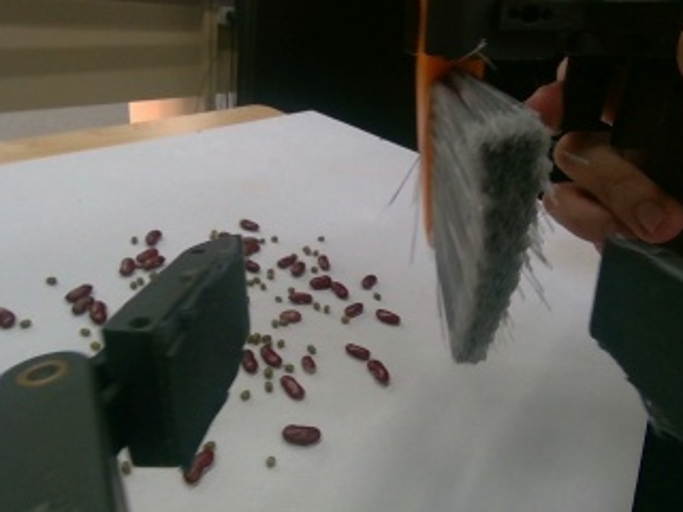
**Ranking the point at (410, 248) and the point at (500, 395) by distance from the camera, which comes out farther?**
The point at (410, 248)

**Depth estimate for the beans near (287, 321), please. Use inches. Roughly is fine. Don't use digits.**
Eleven inches

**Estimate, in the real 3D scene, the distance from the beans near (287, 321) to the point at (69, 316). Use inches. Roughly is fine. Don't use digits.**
Five inches

